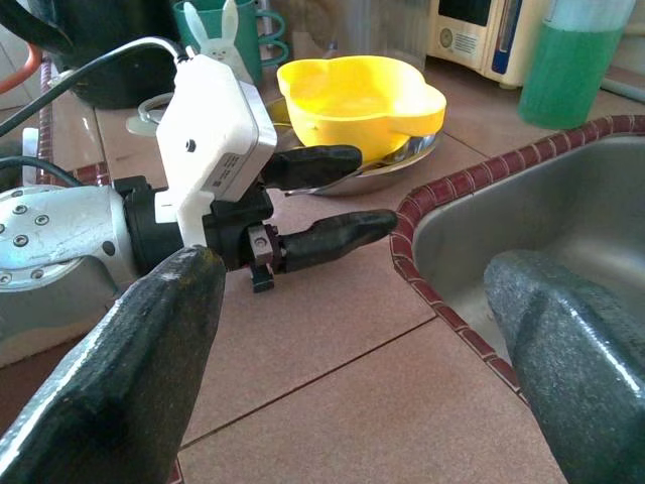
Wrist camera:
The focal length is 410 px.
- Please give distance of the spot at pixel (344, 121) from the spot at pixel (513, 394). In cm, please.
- That's roughly 19.4 cm.
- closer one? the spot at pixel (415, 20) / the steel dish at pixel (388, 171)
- The steel dish at pixel (388, 171) is closest.
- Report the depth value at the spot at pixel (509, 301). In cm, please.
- About 8.8 cm.
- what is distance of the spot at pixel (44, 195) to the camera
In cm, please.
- About 18.6 cm from the camera.
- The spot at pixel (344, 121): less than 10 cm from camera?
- no
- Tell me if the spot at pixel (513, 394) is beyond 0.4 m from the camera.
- no
